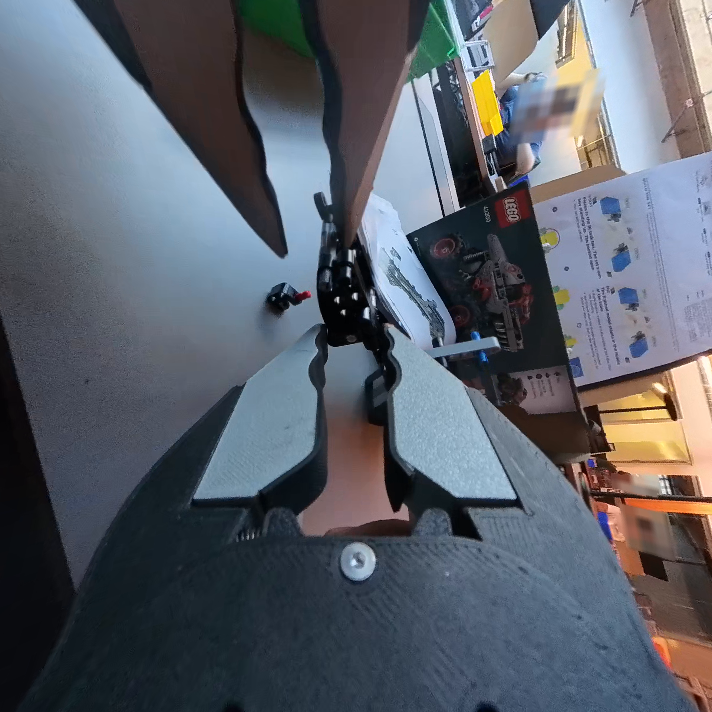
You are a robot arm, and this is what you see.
Input: How far is point <377, 260> from point <53, 442>? In meters, please.
Output: 0.251m
Input: Depth of point <54, 445> from the viewer? In meters, please.
Output: 0.099m
Input: Give me the difference in range between point <377, 260> and point <53, 442>, the first being farther. In meters, please.
Output: 0.185m
Input: the depth at point <18, 650>? In meters, please.
Output: 0.085m
Input: Which sits closer to the camera, point <217, 654> or point <632, 38>, in this frame?
Output: point <217, 654>
